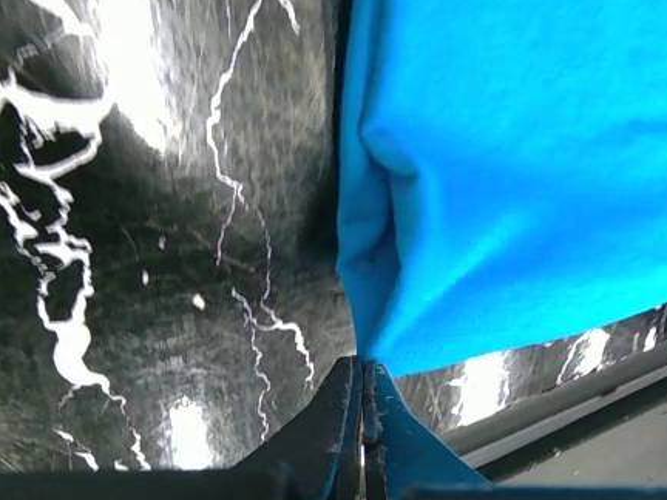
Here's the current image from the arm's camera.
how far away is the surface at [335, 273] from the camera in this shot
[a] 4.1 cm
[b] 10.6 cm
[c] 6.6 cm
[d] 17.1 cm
d
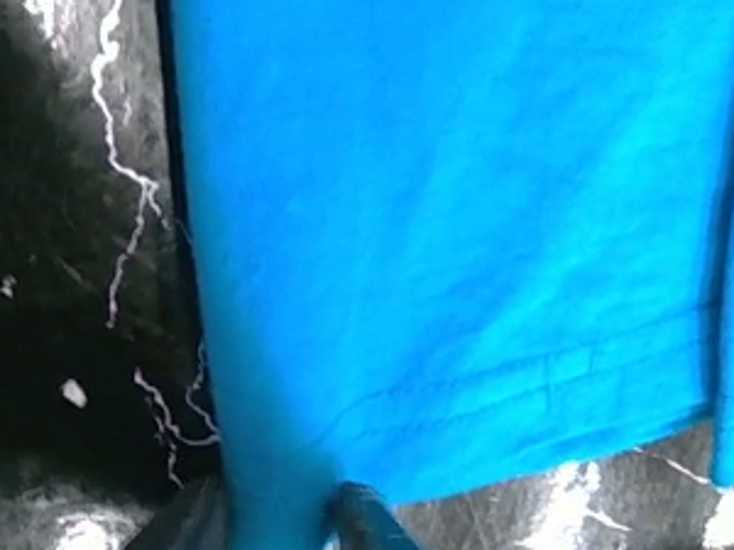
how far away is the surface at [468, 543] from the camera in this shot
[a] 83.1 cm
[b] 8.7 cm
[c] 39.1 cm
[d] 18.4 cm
d
